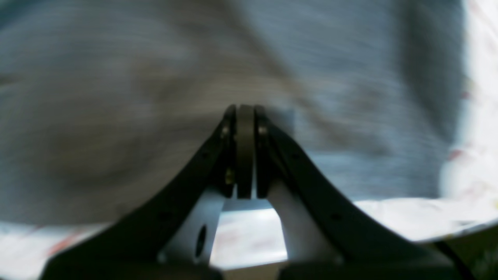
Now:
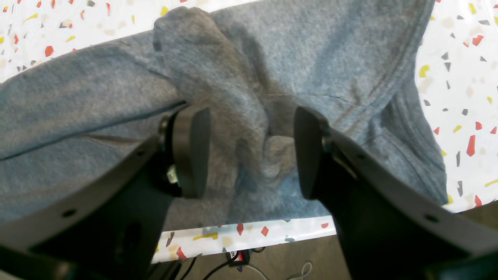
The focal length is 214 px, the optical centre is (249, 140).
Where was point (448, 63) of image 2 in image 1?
out of view
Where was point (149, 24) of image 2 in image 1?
out of view
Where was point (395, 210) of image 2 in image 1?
on the gripper
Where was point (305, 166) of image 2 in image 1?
on the gripper
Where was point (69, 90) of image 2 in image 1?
out of view
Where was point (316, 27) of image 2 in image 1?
out of view
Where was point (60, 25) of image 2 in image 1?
out of view
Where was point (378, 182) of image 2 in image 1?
on the gripper
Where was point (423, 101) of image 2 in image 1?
out of view
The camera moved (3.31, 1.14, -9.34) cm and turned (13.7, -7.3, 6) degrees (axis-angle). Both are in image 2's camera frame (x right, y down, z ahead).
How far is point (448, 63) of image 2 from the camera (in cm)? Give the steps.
Same point in image 1: out of view, so can't triangulate
Depth by eye ≈ 20.6 cm
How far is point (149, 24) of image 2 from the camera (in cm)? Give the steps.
Same point in image 1: out of view, so can't triangulate
Depth by eye ≈ 22.4 cm
